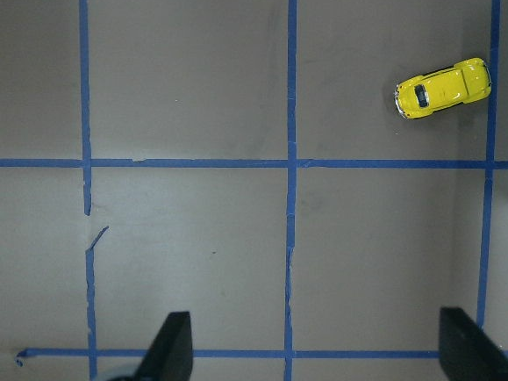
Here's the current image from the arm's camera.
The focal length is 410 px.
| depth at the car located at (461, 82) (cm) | 44.6 |
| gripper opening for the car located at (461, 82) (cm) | 4.3 |
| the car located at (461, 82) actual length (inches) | 4.2 |
